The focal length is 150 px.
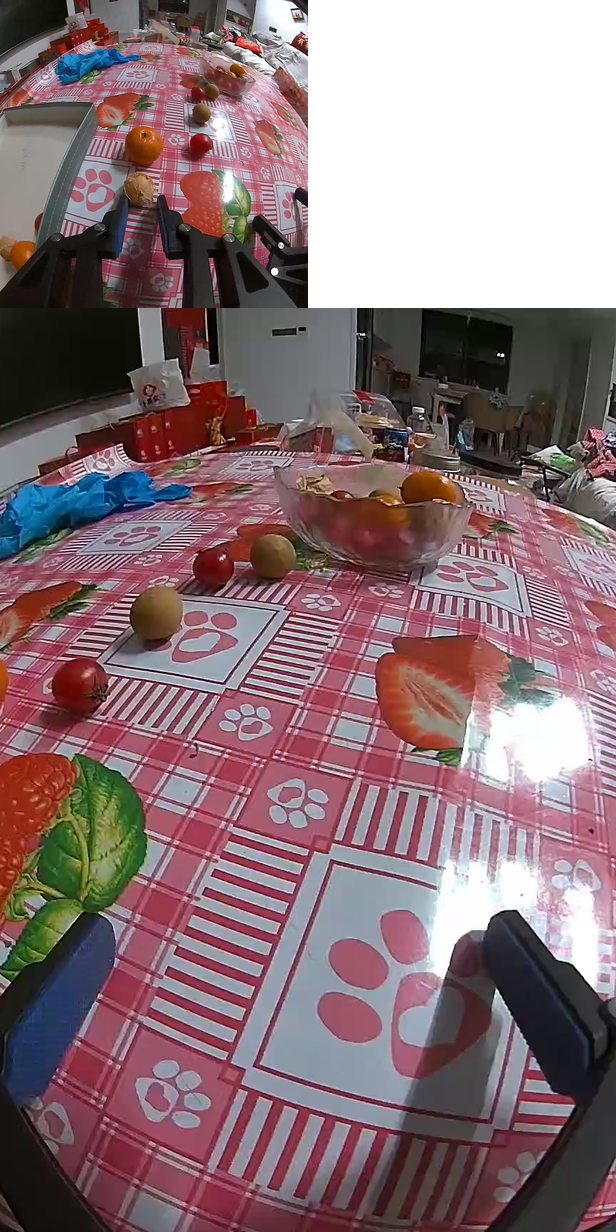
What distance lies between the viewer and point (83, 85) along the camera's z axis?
0.244 m

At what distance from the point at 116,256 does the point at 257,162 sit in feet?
0.635

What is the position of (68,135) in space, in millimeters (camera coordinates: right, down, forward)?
(-108, -24, 161)

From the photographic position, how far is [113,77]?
0.856 ft

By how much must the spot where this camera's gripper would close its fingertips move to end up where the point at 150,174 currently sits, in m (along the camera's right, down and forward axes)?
(0.007, -0.021, 0.016)

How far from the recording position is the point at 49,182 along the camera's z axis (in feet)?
0.411

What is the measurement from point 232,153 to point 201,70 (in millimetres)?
192

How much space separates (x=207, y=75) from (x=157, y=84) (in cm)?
10.2

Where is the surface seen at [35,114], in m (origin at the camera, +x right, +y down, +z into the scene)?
(-0.177, -0.064, 0.162)

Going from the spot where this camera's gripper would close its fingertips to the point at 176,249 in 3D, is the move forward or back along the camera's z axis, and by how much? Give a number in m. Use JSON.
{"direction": "back", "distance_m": 0.064}

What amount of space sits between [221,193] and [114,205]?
106 millimetres

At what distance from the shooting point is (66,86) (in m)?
0.248

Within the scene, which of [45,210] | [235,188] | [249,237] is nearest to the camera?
[45,210]

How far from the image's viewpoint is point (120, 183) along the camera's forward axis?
0.447ft

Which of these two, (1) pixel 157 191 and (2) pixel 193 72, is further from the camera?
(2) pixel 193 72

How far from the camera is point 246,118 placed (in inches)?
8.43

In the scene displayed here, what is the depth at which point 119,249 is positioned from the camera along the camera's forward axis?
6.5cm

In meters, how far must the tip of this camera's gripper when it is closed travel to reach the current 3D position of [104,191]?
0.037

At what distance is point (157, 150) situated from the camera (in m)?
0.137

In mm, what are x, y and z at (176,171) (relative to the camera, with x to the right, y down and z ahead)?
(24, 17, 148)

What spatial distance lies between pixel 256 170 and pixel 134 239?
165 millimetres

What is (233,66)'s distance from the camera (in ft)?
0.814

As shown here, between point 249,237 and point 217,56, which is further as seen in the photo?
point 217,56

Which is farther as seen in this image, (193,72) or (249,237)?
(193,72)

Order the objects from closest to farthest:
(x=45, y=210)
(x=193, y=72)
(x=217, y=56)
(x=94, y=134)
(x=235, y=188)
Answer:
1. (x=45, y=210)
2. (x=235, y=188)
3. (x=94, y=134)
4. (x=193, y=72)
5. (x=217, y=56)

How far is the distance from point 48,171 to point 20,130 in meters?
0.123

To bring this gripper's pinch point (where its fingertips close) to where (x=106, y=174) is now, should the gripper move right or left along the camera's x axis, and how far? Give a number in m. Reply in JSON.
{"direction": "left", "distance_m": 0.037}
